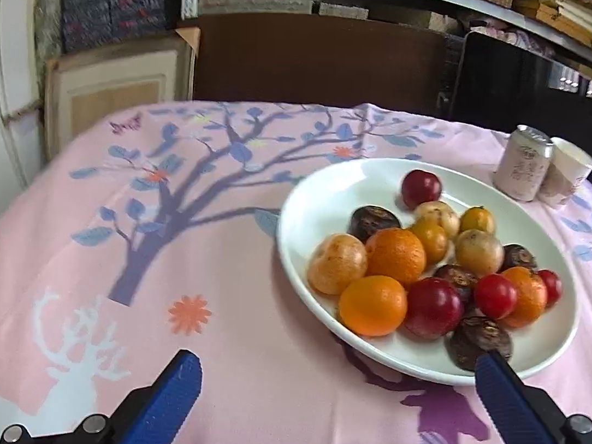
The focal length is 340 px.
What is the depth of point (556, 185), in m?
0.378
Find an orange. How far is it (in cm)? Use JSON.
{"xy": [374, 301], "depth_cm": 18.9}
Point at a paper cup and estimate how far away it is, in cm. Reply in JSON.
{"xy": [571, 165], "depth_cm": 34.6}
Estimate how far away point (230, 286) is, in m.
0.235
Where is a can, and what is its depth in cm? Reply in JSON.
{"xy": [520, 175], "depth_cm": 37.6}
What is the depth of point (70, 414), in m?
0.141
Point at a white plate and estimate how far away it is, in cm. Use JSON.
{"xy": [319, 207], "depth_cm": 28.9}
